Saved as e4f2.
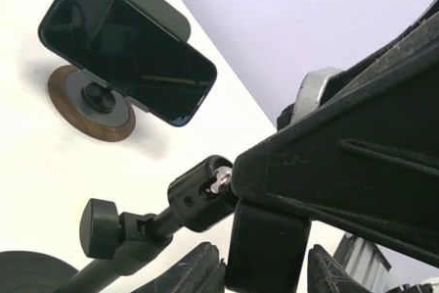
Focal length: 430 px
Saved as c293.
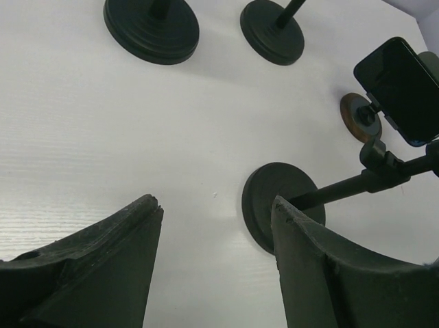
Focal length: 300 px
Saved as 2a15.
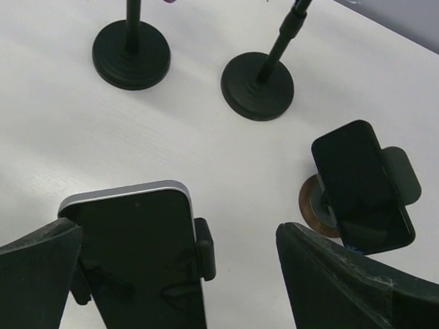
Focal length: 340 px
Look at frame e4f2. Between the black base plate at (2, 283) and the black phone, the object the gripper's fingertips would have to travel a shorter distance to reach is the black base plate.
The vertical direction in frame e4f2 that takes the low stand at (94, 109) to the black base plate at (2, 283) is down.
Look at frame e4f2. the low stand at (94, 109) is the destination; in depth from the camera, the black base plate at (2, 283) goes farther
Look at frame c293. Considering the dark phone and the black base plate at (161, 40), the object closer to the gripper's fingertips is the black base plate.
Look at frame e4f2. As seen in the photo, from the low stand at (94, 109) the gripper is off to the right.
